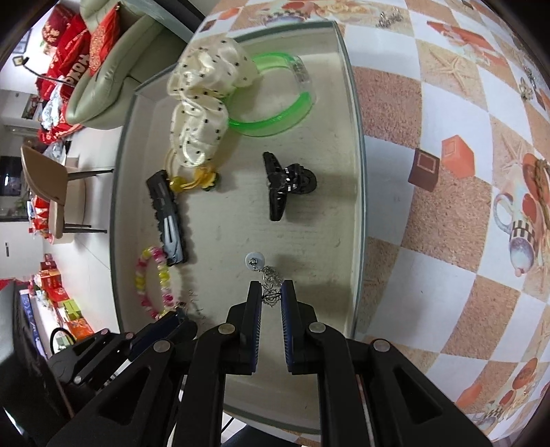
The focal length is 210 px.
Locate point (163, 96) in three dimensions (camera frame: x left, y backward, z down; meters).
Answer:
(0.119, -0.178, -0.156)

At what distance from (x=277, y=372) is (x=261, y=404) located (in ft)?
0.107

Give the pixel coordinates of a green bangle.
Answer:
[275, 117]

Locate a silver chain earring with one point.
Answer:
(270, 282)

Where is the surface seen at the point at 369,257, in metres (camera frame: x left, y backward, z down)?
(-0.062, -0.121, 0.014)

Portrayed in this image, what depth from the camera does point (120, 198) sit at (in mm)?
169

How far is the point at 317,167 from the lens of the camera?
127 mm

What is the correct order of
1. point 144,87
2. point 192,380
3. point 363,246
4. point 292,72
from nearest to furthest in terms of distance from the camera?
point 192,380 → point 363,246 → point 292,72 → point 144,87

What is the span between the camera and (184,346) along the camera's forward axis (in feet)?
0.226

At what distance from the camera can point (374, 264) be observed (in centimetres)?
11.9

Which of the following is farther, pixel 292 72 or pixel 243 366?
pixel 292 72

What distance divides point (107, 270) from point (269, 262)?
1653 mm

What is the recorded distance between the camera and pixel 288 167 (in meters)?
0.116

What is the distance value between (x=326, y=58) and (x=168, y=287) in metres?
0.229

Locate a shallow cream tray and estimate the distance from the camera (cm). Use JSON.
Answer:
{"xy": [343, 213], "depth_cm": 12.2}

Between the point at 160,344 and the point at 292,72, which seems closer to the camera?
the point at 160,344

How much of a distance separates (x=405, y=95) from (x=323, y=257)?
0.434 ft

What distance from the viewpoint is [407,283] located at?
11.1 centimetres

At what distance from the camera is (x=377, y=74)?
109 mm

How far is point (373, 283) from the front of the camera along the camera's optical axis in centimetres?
12.0
